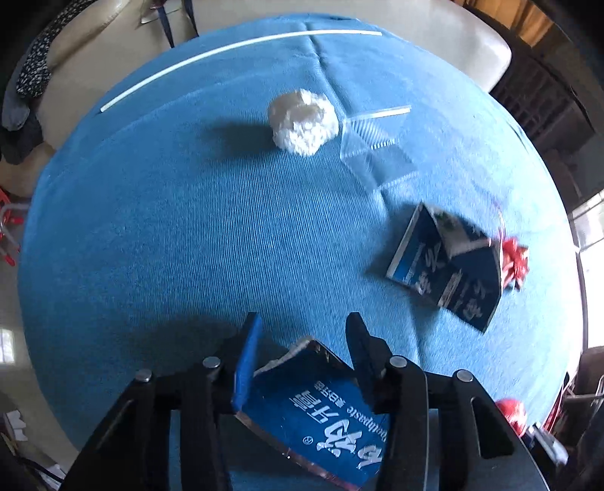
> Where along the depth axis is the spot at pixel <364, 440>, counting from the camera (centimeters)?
~8 centimeters.
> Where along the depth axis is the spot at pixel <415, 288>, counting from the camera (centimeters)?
~14 centimeters.
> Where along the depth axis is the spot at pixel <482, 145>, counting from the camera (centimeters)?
~20 centimeters.
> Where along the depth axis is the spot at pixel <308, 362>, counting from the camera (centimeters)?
~11 centimeters.
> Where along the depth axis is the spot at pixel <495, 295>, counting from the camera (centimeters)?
~11 centimeters.
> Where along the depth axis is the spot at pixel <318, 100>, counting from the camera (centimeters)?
~14 centimeters.
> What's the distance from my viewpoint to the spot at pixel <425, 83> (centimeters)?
~24 centimeters.
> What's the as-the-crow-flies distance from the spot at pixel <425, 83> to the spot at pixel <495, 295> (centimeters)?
~32 centimeters.
